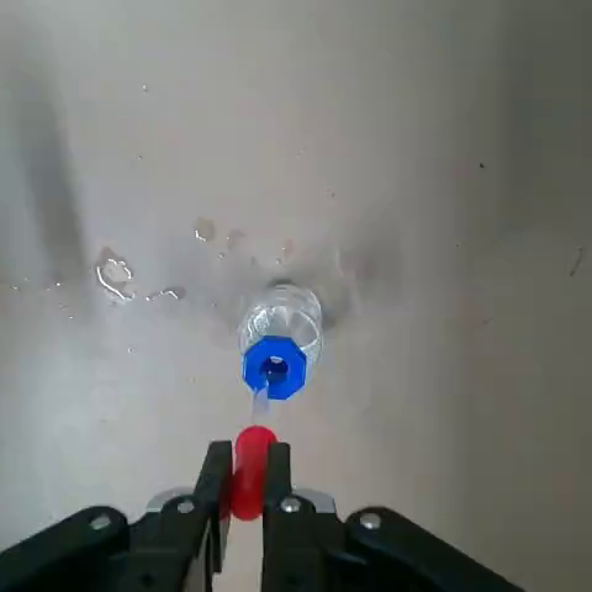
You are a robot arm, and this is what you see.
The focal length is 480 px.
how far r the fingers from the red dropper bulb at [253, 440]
Around 0.8 centimeters, I'd say.
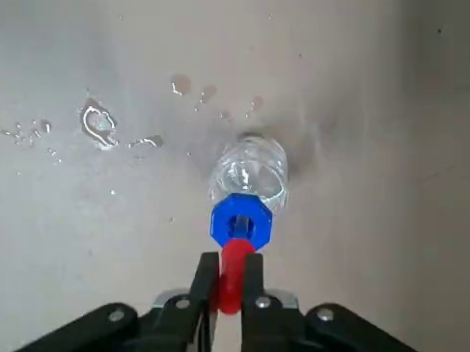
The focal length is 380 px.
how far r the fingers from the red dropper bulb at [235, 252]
Around 0.8 centimeters, I'd say.
